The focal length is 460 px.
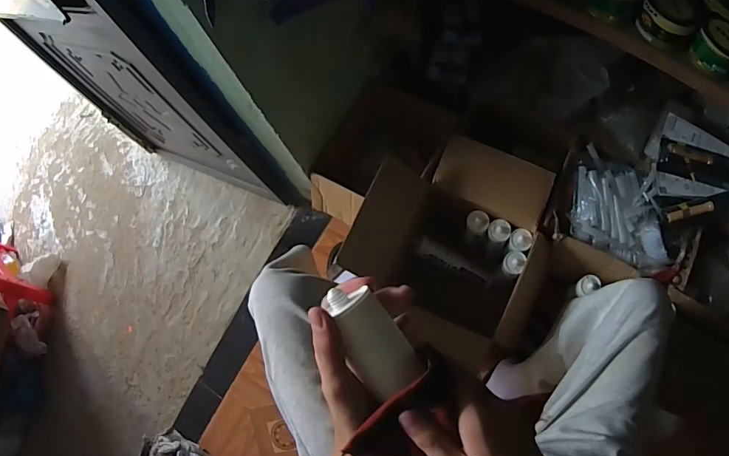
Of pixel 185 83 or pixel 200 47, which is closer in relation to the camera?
pixel 200 47

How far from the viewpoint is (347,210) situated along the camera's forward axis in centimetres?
101.7

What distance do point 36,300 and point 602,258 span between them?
1.666 metres

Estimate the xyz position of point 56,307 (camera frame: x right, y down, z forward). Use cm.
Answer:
(-107.8, 26.7, 129.7)

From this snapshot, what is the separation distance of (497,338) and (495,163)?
0.353 m

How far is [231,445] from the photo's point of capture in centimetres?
106.3

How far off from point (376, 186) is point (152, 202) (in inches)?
33.86

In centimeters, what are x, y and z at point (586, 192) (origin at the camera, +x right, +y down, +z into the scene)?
(46.6, -7.6, 87.1)

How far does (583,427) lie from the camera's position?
0.518m

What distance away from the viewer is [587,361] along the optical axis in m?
0.614

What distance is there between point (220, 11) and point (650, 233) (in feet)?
2.939

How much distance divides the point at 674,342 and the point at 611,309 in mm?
462

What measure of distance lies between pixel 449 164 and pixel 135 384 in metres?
1.090

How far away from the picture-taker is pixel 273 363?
0.600 metres

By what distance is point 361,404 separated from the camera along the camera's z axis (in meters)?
0.311

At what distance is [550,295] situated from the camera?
967mm

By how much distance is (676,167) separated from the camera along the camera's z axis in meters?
0.797

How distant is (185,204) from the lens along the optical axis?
1.348 metres

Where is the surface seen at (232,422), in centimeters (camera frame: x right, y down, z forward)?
(-35.4, 51.1, 109.0)
